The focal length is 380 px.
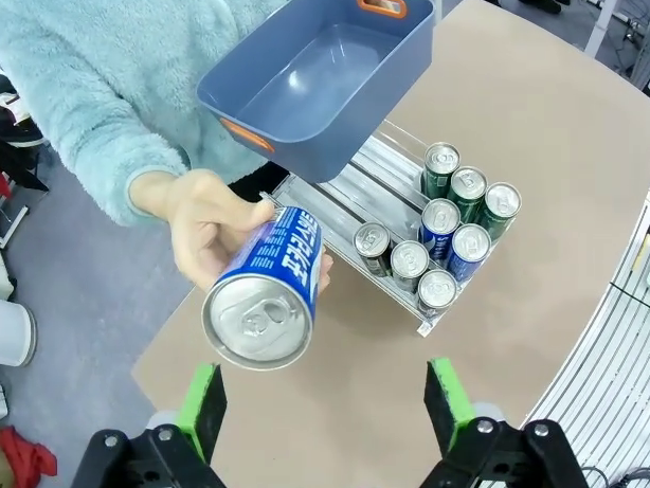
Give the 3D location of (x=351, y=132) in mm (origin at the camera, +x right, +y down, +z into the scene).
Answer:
(29, -121, 401)

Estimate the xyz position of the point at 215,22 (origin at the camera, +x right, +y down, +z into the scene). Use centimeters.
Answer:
(-15.7, -31.9, 46.9)

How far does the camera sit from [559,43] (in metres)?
0.695

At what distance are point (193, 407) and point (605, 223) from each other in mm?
726

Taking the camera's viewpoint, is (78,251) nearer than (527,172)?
No

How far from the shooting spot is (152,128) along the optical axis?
513mm

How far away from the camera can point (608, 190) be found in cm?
58.1

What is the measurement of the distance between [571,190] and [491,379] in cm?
37.3

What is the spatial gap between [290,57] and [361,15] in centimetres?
12.3

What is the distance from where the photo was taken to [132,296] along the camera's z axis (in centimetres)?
171.0

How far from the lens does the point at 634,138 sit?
59.5cm

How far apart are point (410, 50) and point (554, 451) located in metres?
0.425

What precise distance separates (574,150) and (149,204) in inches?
28.53

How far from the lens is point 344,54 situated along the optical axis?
0.501m

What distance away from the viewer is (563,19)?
173.7 cm

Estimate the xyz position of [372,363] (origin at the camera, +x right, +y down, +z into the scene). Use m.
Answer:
(0.076, 0.191, 0.586)

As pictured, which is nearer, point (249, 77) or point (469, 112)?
point (249, 77)

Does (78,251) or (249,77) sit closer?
(249,77)

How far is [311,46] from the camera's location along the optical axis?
20.17 inches

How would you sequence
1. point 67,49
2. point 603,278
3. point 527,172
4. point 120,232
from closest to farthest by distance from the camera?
point 67,49 < point 603,278 < point 527,172 < point 120,232

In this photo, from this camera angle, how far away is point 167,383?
644mm

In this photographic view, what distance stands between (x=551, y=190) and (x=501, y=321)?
0.855ft

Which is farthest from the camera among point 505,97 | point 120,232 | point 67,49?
point 120,232
